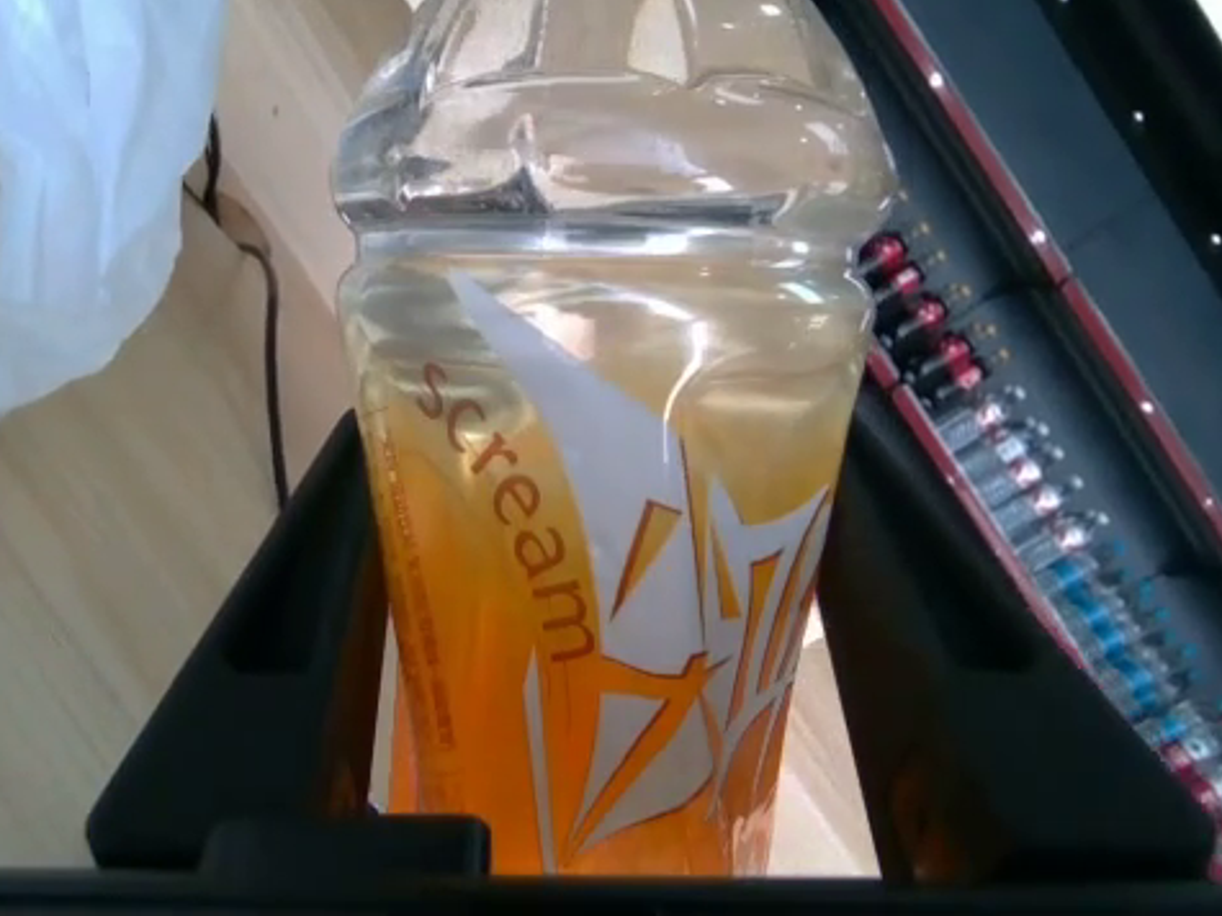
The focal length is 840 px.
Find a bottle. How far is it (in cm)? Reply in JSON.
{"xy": [963, 425], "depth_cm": 174.2}
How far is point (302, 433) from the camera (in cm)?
39.4
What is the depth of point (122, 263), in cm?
20.0
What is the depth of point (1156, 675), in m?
1.726
